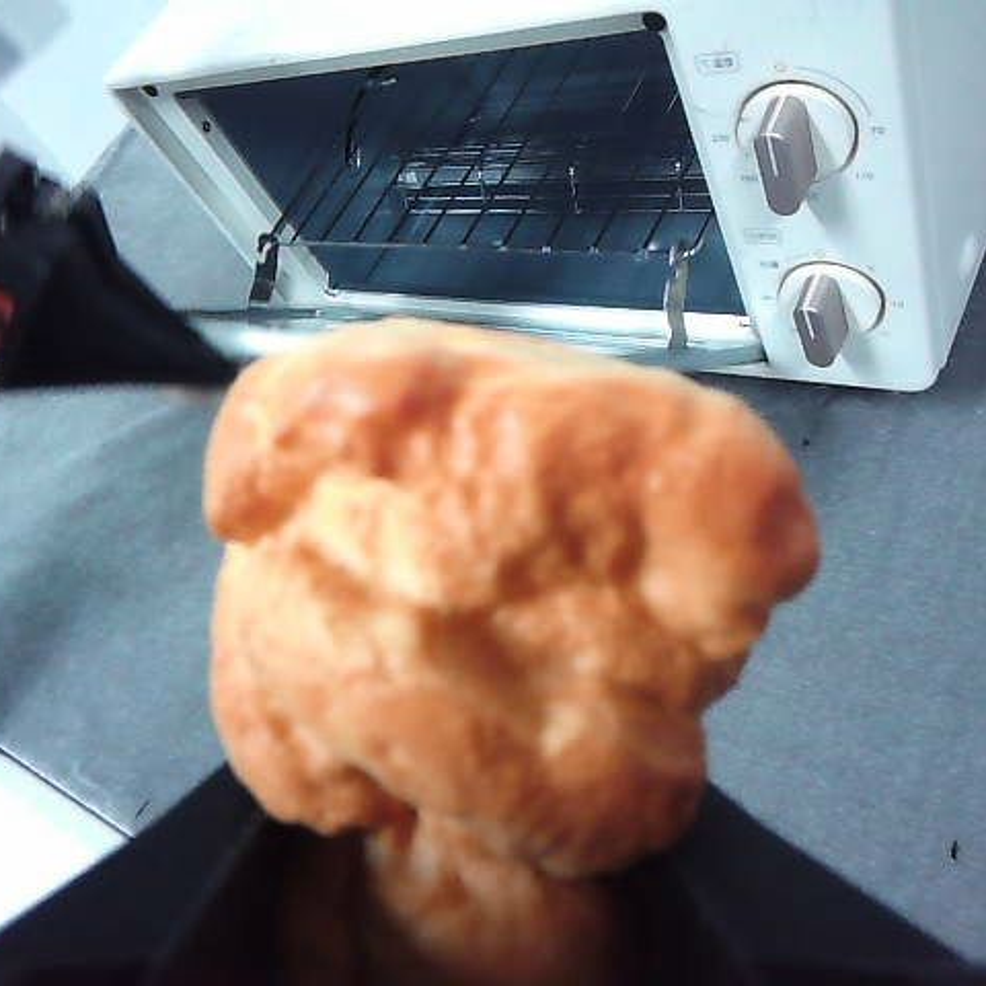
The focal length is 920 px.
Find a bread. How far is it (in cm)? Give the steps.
Pixel: (494, 639)
Edge pixels: (227, 545), (748, 654)
Apparent size = √((748 − 227)² + (654 − 545)²) = 532 px
Real size ≈ 4.5 cm
Depth = focal length × real size ÷ apparent size = 920 × 4.5 ÷ 532 = 7.8 cm
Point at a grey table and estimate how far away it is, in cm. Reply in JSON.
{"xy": [925, 680], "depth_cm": 32.9}
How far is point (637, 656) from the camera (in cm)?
7.3
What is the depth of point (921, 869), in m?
0.299
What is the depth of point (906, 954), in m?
0.066
